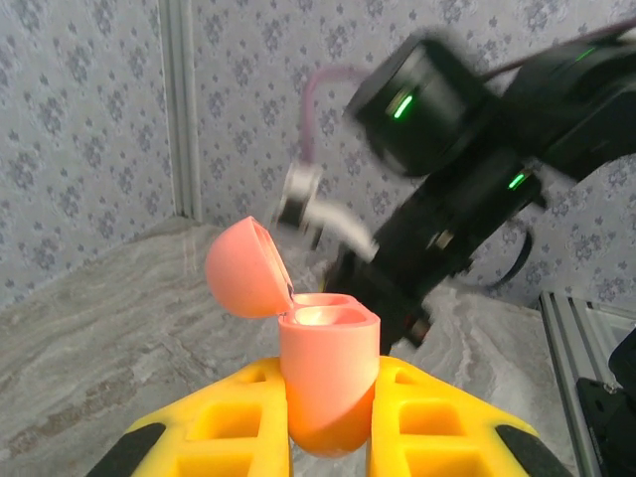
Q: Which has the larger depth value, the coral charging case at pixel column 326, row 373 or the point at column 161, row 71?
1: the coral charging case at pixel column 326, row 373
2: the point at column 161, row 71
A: 2
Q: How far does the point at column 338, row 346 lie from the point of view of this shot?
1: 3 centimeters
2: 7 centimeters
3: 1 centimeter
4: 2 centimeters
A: 2
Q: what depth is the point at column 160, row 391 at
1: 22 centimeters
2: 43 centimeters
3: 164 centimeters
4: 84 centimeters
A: 2
